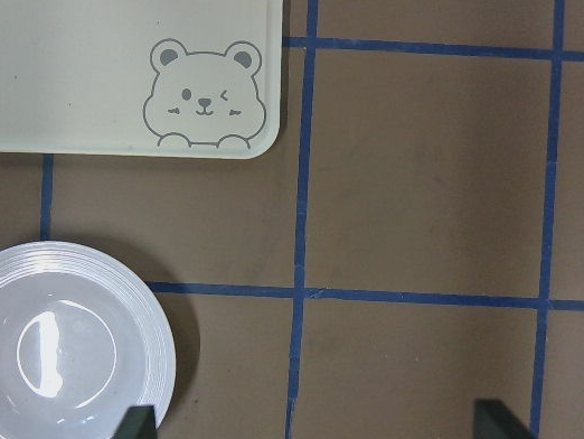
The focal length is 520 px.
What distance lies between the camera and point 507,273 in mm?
513

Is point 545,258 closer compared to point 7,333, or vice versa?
point 7,333

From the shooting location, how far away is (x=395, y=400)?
0.510m

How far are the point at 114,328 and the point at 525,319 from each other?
0.396m

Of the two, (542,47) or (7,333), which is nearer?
(7,333)

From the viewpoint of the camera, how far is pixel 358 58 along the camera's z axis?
1.648ft

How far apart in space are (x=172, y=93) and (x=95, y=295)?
0.203m

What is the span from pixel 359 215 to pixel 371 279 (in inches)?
2.48

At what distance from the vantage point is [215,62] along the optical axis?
0.494 meters

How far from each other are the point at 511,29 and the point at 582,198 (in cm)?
17.7

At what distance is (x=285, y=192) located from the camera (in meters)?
0.502

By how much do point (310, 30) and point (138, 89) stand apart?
173mm

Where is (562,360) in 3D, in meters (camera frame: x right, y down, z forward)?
(0.265, 0.138, 0.517)

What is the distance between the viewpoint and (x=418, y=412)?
51.1cm

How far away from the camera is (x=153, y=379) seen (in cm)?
47.4

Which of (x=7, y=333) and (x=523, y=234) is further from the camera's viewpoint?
(x=523, y=234)

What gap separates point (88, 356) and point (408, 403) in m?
0.313

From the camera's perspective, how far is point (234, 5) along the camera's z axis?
0.494 m

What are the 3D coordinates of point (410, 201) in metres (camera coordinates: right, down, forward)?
(0.114, -0.018, 0.507)

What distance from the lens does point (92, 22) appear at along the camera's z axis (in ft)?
1.599

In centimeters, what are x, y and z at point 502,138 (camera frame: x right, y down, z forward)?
(20.3, -7.8, 51.0)
